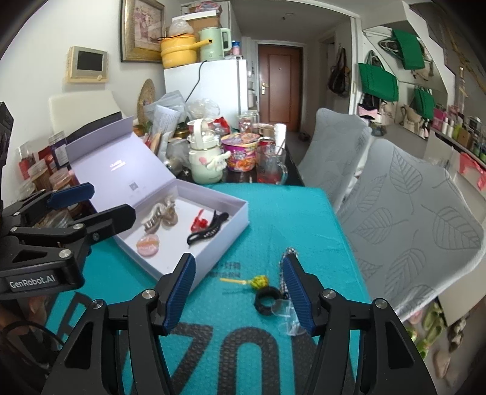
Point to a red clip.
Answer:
(198, 223)

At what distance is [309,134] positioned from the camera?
3.221 m

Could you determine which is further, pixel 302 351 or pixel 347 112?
pixel 347 112

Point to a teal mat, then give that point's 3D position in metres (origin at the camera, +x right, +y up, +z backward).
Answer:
(273,213), at (0.082, -0.014, -0.432)

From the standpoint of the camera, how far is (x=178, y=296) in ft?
0.270

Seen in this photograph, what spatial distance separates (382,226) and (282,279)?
1.036ft

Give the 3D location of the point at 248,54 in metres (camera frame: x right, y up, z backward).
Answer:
(0.167, 2.784, -2.567)

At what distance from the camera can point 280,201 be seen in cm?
45.9

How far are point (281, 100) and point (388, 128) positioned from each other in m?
2.488

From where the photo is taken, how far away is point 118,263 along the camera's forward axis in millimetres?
321

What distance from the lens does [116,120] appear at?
0.429m

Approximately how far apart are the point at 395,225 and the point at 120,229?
1.684ft

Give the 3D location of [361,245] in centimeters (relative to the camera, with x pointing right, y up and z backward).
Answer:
(32.9, -10.4, -42.0)

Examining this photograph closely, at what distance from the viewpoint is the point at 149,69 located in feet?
2.652

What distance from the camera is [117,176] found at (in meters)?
0.388

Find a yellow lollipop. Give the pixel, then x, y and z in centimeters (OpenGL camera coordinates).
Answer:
(252, 282), at (2.2, -11.9, -28.1)

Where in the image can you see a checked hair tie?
(282, 273)

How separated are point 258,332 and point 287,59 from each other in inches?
164.85

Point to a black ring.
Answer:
[267, 301]

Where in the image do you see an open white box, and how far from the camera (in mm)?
(222, 247), 340 mm

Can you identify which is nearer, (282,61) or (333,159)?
(333,159)

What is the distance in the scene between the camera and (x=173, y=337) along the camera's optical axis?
0.710ft

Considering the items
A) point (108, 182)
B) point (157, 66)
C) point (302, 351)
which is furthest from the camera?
point (157, 66)
